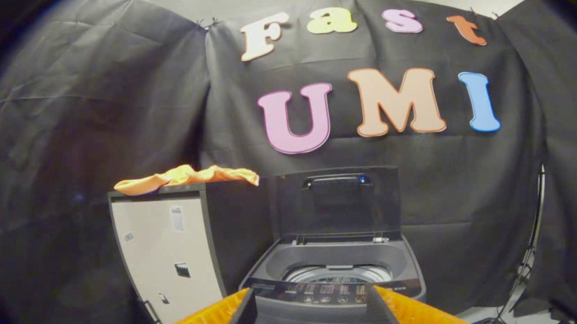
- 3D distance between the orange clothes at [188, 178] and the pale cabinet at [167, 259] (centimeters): 22.6
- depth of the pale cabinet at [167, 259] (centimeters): 43.5
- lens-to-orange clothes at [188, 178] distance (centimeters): 44.3
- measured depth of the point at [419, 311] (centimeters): 8.0
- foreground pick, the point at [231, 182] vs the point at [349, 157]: point at [231, 182]
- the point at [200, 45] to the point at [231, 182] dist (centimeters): 102.8
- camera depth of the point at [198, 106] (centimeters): 99.0
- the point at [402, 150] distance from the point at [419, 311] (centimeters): 77.6
